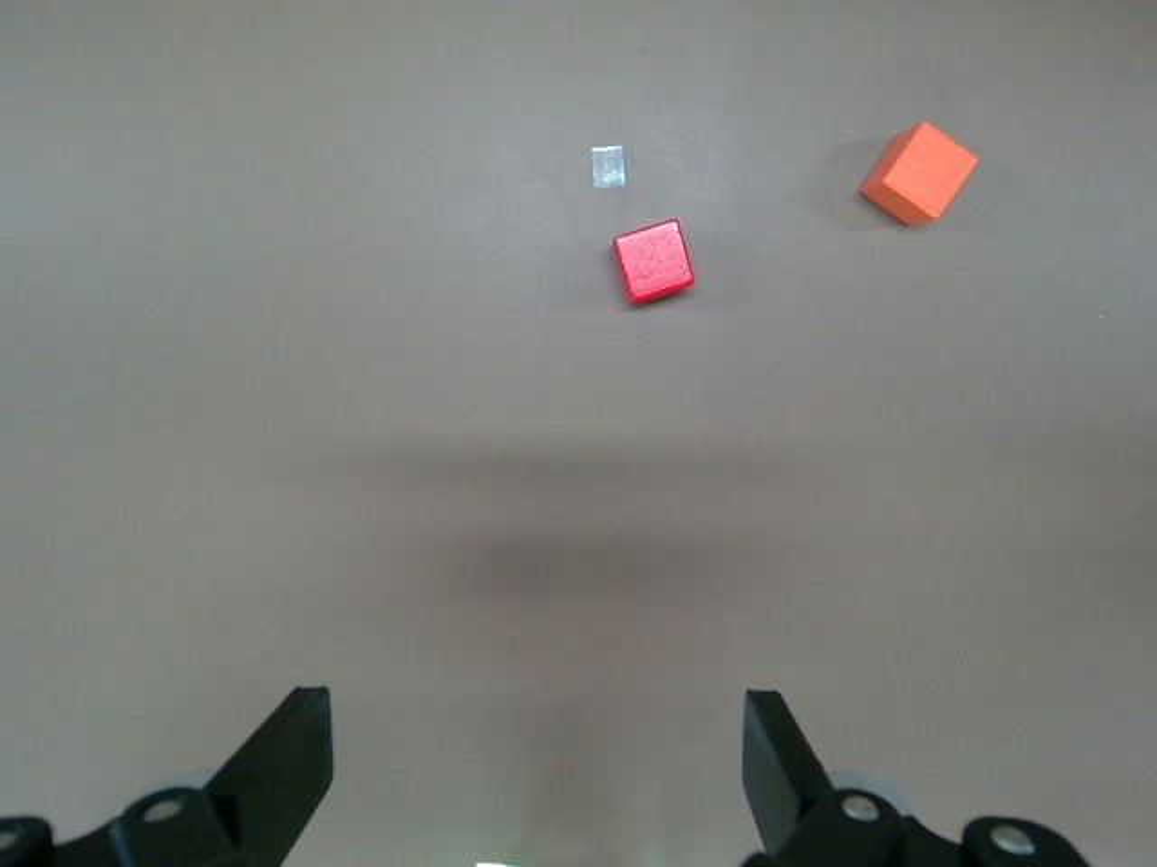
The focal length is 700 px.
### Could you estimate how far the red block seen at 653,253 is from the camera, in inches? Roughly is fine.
20

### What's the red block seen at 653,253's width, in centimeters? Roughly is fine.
5

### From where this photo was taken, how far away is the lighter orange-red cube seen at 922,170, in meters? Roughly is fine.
0.49

